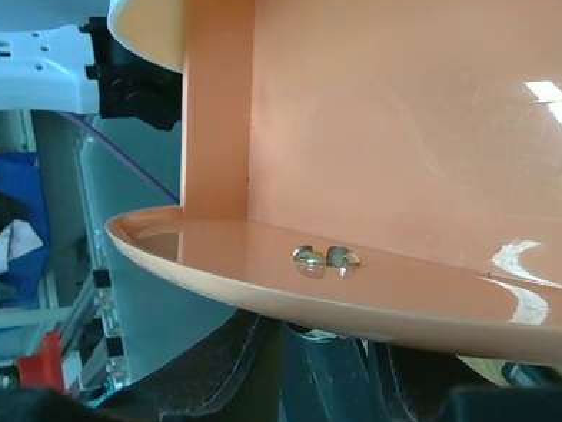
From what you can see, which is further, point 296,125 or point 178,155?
point 178,155

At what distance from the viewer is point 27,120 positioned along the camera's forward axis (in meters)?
2.249

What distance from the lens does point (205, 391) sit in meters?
0.078

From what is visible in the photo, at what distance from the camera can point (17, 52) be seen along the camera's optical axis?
492mm

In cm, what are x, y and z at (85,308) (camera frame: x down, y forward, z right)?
(16.9, 101.5, -33.6)

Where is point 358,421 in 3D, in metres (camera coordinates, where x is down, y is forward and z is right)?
(0.167, 0.441, 0.062)

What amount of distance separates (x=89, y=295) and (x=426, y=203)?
3.015 feet

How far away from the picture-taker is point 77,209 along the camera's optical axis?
207.7cm

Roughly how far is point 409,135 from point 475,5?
0.130 feet

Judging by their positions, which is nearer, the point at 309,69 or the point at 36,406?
the point at 36,406

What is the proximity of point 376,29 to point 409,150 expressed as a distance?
39 millimetres

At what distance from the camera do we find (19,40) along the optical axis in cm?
49.8

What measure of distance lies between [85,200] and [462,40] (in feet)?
3.193

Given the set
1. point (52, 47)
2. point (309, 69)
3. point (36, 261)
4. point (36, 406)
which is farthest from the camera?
point (36, 261)

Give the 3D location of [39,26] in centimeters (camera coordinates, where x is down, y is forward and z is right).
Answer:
(-25.8, 82.8, -33.5)

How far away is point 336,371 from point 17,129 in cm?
219.7

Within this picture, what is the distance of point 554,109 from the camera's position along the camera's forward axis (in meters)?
0.127

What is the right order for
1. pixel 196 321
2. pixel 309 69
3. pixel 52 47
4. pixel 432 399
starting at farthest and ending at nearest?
1. pixel 196 321
2. pixel 52 47
3. pixel 309 69
4. pixel 432 399

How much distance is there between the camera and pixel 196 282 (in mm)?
112

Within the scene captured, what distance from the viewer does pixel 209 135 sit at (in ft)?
0.703

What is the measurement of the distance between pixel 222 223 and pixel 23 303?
6.708 feet

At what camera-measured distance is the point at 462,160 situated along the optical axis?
147 millimetres

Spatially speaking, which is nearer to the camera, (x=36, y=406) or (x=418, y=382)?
(x=36, y=406)
